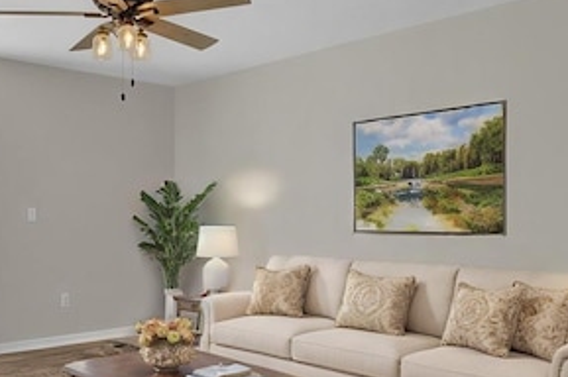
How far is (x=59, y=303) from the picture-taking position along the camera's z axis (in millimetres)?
5858

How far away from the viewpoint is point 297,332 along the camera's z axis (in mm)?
4463

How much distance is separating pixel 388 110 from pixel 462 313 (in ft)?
5.88

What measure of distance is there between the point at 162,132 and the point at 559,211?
3.93 metres

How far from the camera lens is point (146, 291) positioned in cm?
662

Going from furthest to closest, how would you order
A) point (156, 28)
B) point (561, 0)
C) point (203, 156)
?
1. point (203, 156)
2. point (561, 0)
3. point (156, 28)

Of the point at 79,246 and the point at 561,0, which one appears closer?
the point at 561,0

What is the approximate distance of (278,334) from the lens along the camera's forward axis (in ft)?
14.7

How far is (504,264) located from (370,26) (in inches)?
76.4

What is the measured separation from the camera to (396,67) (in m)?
5.18

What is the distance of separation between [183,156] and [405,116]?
8.63 ft

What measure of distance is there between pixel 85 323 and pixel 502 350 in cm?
387

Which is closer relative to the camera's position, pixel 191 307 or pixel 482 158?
pixel 482 158

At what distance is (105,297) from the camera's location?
624 centimetres

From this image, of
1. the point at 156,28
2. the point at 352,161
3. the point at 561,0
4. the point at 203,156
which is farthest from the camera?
the point at 203,156

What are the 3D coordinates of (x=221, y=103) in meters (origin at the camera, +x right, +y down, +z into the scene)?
(-0.65, -0.84, 6.49)

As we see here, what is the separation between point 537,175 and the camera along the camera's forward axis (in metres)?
4.49

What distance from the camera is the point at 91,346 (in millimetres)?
5797

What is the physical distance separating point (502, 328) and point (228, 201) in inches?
124

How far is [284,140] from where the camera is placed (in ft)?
19.4

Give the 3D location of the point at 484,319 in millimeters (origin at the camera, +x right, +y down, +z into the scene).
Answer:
(1110, 750, 3911)

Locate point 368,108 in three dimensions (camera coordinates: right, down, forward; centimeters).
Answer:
(63, -62, 533)

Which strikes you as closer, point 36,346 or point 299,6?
point 299,6
